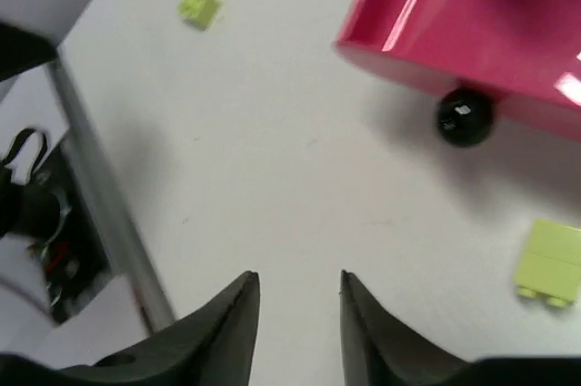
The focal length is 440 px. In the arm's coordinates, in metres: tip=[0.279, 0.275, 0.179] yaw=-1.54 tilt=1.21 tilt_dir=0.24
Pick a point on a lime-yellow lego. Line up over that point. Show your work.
Lime-yellow lego: pixel (560, 253)
Going straight down, the gripper lands at: (430, 315)
Offset right in the picture ≈ 0.081 m
Offset up in the picture ≈ 0.027 m
Picture right, in the arm's axes = (cos(yaw), sin(yaw)) = (cos(-1.54), sin(-1.54)) = (0.031, -1.000)
Picture up, in the arm's axes = (-sin(yaw), cos(yaw)) = (1.000, 0.031)
Move = offset right * picture right + offset up * picture up = 0.081 * (0.031, -1.000) + 0.027 * (1.000, 0.031) = (0.030, -0.080) m
Target = tip + move = (0.279, 0.275) + (0.030, -0.080) = (0.309, 0.195) m
Length of the move = sqrt(0.030^2 + (-0.080)^2) = 0.085 m
Lined up to begin with (within 0.02 m)? 0.085 >= 0.02, so no
